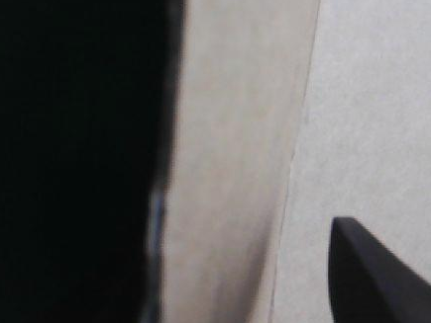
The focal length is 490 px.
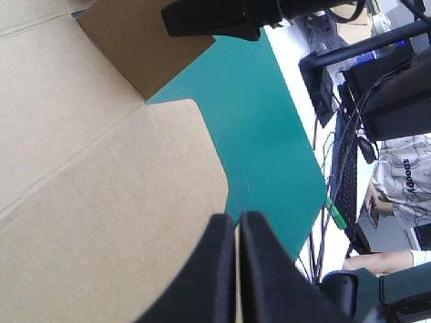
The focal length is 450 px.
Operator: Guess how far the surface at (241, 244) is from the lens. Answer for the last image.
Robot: 4.0 inches.
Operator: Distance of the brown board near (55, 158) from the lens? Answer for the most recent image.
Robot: 13.3 inches.
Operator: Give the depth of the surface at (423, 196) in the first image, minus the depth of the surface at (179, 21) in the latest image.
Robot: -5.8 inches.
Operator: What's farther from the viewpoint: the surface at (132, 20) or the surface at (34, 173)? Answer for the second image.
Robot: The surface at (132, 20).
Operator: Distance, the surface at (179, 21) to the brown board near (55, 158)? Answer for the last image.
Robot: 5.7 inches.
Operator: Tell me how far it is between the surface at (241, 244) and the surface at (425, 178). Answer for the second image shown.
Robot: 86.6 inches.
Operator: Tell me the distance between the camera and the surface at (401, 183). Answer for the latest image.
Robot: 82.3 inches.
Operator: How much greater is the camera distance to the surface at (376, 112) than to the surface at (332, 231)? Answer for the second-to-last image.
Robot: 2.4 inches.
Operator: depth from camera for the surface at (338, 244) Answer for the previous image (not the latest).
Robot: 4.2 inches.
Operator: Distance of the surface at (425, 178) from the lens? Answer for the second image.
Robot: 81.8 inches.
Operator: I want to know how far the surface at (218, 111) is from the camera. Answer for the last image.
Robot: 22.4 inches.
